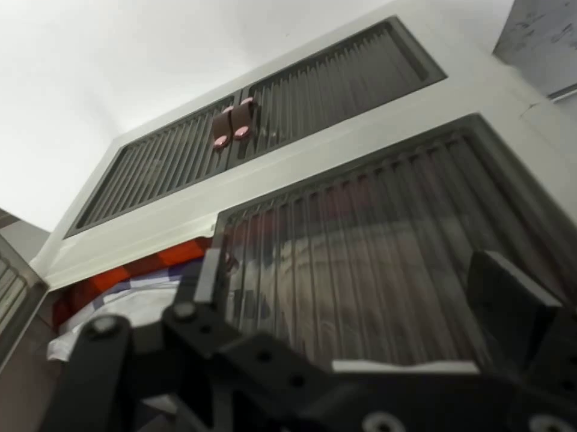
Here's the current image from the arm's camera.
Can you tell how far the spot at <576, 356> is from the camera? Give it in millimetres. Just the number.
Answer:
97
How far would I have to move to get from the spot at <576, 356> to the spot at <214, 325> in a straight line? Give it in millimetres. Just the number.
Answer:
80
The spot at <507, 269> closer than 300 mm to the lens? (Y/N)
Answer:
Y
Between the spot at <214, 325> and the spot at <214, 194>, which is further from where the shot was taken?
Answer:
spot at <214, 194>
In this image, is the spot at <167, 279> over 300 mm away from the camera? (Y/N)
Answer:
Y
